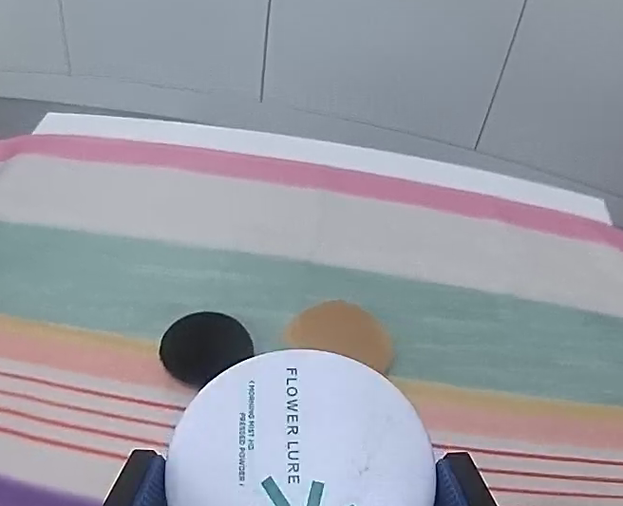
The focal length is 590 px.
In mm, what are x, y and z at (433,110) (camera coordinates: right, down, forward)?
(253, -300, 1177)

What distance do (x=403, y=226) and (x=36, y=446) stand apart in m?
0.307

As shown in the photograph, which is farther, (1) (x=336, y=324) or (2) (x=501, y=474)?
(1) (x=336, y=324)

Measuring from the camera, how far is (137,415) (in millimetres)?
314

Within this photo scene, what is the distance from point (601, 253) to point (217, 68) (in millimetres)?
949

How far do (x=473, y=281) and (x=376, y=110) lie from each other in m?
0.849

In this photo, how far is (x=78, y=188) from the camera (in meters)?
0.439

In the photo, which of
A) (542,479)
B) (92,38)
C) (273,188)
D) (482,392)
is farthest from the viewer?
(92,38)

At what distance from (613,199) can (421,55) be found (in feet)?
1.836

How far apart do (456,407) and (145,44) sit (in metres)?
1.100

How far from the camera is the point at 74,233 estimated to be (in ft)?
1.333

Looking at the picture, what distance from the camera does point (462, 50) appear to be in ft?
3.508

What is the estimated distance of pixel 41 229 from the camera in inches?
15.93

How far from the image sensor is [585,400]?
1.179 ft

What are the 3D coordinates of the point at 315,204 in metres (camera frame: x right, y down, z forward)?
(0.003, -0.038, 0.457)

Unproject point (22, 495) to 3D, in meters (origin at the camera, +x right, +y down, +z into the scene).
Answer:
(-0.157, 0.128, 0.268)

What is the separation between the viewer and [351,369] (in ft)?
0.414

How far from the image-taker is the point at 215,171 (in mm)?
471

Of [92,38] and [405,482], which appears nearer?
[405,482]

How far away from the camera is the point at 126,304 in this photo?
0.367m

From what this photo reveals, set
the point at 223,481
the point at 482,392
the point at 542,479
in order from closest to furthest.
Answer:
the point at 223,481, the point at 542,479, the point at 482,392

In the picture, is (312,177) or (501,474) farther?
(312,177)

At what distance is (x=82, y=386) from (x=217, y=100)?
1032 millimetres
